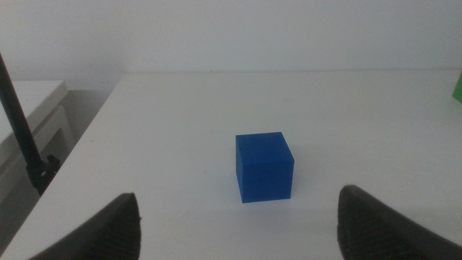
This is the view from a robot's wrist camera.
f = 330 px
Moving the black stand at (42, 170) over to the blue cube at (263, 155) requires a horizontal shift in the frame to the right.
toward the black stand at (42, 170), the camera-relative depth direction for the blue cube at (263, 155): farther
